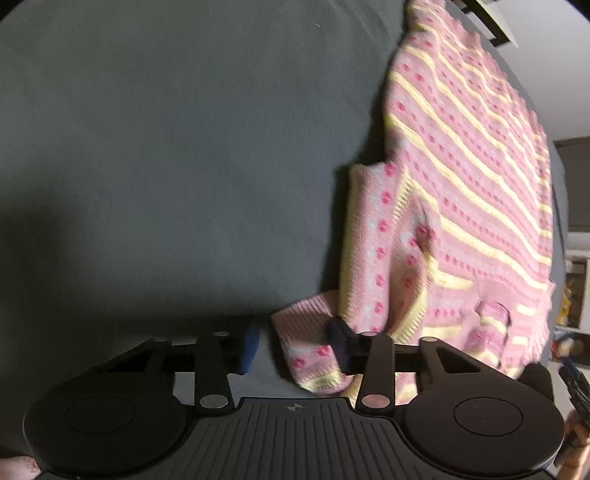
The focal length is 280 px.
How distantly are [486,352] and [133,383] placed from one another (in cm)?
31.3

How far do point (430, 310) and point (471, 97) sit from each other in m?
0.282

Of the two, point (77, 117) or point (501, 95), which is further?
point (501, 95)

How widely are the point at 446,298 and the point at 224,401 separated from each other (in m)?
0.188

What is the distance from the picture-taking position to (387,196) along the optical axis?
0.159 m

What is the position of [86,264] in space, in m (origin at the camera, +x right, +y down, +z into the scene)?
(-0.094, 0.005, 0.099)

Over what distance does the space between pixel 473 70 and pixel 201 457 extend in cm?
46.2

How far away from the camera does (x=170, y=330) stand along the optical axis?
123 mm

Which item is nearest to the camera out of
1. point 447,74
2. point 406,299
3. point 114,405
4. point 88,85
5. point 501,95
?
point 114,405

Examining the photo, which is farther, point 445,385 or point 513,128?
point 513,128

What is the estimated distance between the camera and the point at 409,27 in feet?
0.691

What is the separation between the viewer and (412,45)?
0.197m

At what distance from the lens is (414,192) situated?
0.556 feet

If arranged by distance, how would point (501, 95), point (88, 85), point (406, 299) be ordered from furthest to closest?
point (501, 95) → point (406, 299) → point (88, 85)

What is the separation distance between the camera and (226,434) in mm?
51

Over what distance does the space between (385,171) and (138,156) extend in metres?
0.136

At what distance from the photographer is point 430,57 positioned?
0.657ft

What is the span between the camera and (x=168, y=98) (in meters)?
0.108

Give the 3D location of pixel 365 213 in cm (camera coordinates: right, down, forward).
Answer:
(4.0, -2.3, 15.3)

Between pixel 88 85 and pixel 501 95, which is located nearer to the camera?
pixel 88 85

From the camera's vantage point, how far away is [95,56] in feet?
0.273

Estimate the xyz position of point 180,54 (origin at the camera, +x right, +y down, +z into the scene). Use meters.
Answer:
(-0.057, -0.100, 0.104)

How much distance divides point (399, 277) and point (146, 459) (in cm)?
16.3
